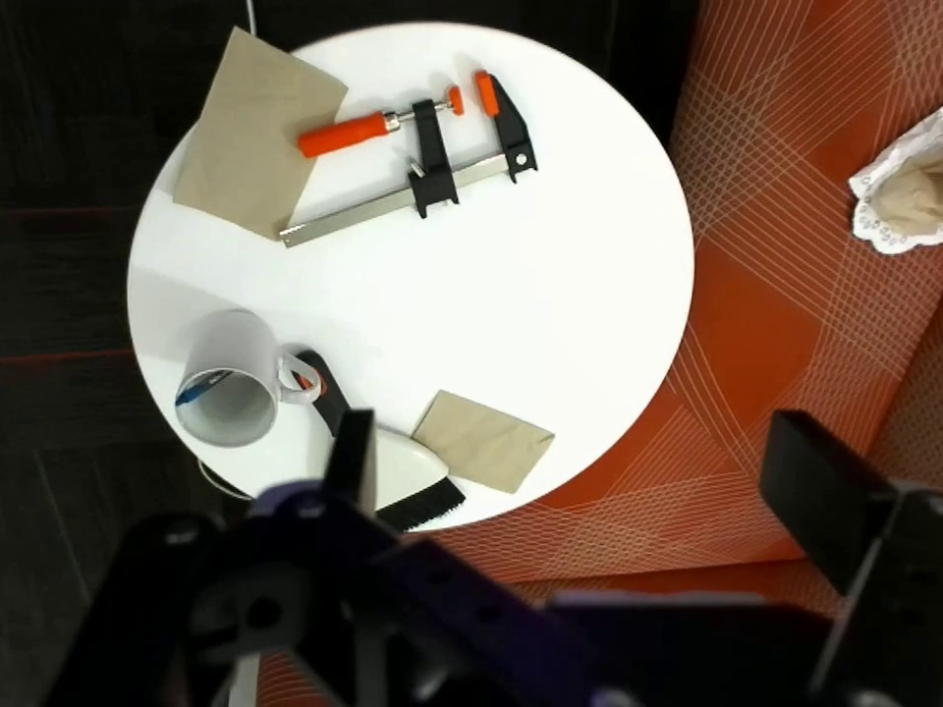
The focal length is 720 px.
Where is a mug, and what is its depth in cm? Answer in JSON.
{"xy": [232, 339], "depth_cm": 67.9}
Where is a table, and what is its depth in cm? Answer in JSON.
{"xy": [553, 313], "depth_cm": 79.9}
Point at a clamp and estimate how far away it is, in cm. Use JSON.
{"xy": [435, 162], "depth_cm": 67.1}
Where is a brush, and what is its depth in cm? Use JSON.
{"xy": [409, 467], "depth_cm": 84.0}
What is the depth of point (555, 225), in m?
0.742
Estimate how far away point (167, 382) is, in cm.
76.5
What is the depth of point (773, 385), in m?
1.225
